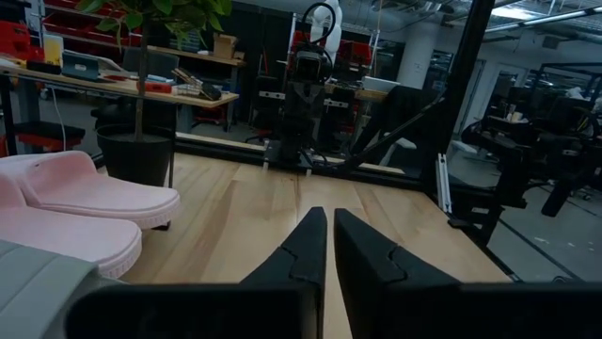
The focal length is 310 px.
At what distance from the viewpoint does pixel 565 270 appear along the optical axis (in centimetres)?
230.9

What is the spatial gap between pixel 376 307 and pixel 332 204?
0.58 meters

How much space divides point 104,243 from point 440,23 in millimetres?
5333

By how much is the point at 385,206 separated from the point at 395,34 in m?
4.71

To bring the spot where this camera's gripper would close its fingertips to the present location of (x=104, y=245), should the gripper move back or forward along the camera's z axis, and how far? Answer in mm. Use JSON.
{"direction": "forward", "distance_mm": 160}

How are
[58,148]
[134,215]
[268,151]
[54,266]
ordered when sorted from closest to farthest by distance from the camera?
[54,266] < [134,215] < [268,151] < [58,148]

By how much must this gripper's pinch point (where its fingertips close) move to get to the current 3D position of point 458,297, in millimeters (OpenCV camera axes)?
(8, -4, -74)

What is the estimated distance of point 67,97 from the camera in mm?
2594

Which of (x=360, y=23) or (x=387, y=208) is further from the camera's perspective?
(x=360, y=23)

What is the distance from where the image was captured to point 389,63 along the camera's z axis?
4.75 meters

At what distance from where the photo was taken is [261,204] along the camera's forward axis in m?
0.58

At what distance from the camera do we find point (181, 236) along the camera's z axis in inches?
16.98

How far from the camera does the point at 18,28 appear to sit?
2.05 m

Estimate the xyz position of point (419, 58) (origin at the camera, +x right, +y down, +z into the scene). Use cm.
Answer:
(179.0, -174.9, 467.1)

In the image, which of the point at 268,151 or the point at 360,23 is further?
the point at 360,23

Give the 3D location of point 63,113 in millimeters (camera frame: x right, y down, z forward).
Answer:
(-2004, -493, 2520)

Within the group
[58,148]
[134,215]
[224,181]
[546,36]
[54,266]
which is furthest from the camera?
[546,36]

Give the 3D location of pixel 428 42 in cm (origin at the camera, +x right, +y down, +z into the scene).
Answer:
(191.0, -197.0, 460.4)

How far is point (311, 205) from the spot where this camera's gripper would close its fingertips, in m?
0.51

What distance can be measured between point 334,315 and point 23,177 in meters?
0.36

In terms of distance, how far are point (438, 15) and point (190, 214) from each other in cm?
518.1

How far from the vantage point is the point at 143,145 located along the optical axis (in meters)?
0.47

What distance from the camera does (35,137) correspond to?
87.46 inches

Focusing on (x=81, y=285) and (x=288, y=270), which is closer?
(x=288, y=270)

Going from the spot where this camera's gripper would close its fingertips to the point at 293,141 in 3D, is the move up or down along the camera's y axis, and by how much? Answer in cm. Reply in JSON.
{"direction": "up", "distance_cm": 9.5}

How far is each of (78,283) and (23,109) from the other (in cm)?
296.6

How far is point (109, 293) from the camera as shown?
35mm
